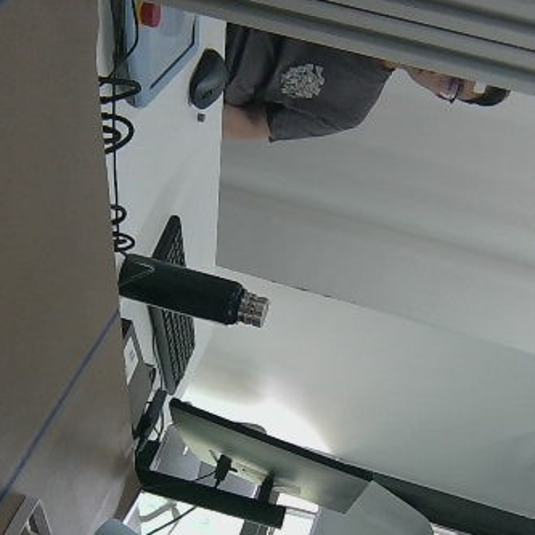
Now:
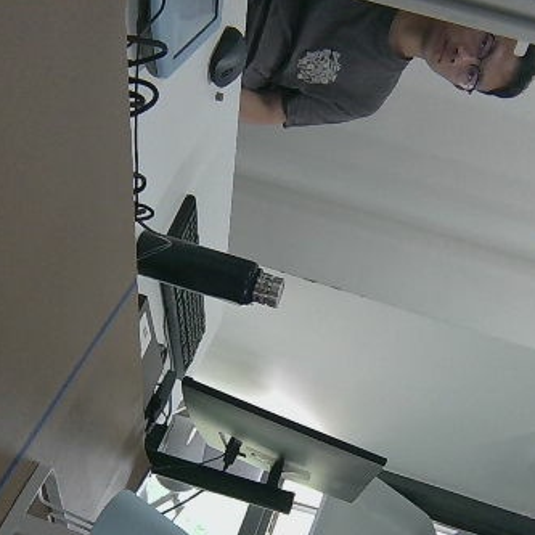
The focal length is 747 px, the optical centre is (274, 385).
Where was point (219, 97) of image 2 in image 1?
[200, 117]
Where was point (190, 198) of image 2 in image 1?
[174, 218]
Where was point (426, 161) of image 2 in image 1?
[413, 167]
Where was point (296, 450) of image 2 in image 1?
[285, 467]
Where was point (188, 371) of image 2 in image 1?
[179, 388]
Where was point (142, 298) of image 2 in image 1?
[126, 323]
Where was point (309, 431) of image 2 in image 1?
[295, 449]
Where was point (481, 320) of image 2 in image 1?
[471, 324]
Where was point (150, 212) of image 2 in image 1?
[130, 241]
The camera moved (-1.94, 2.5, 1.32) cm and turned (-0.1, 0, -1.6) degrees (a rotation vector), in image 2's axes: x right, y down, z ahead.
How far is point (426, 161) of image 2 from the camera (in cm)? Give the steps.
Match in image 1: (413, 167)
Lens distortion: small
With the camera's turn undone = (413, 167) rotated by (0.1, 0, 1.6) degrees = (419, 170)
Shift in y = 170 - 161 = 9 px, too small to triangulate
Estimated depth ≈ 276.0 cm
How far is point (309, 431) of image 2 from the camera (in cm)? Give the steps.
Match in image 1: (295, 449)
Lens distortion: small
With the camera's turn undone = (295, 449) rotated by (0.1, 0, 1.6) degrees = (293, 448)
Shift in y = 448 - 431 = 17 px
Pixels from centre = 448 - 385 = 63 px
Depth = (focal length × move down - pixels from centre × move ahead) / shift = (747 × 2.5 - 63 × 1.32) / 17 = (1867.5 - 83.16) / 17 = 1784.34 / 17 = 105.0 cm
